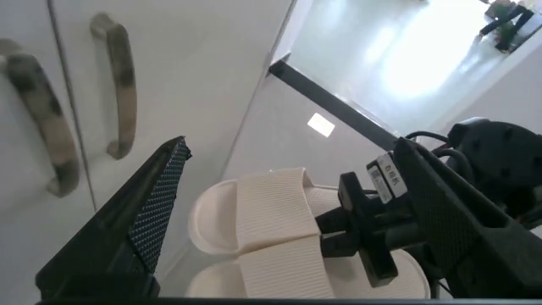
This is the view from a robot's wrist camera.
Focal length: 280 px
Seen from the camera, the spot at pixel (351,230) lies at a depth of 27 centimetres.
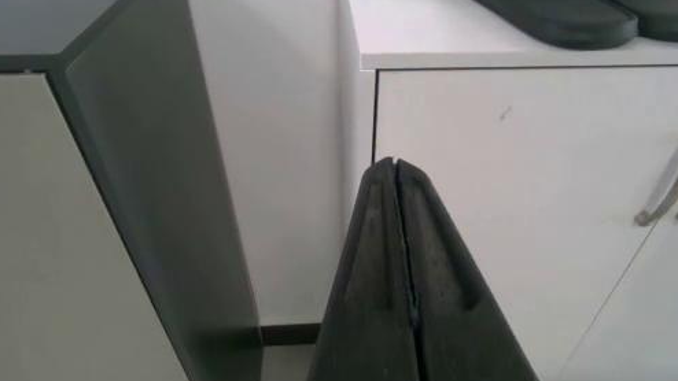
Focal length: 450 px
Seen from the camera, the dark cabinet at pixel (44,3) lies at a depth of 35 centimetres.
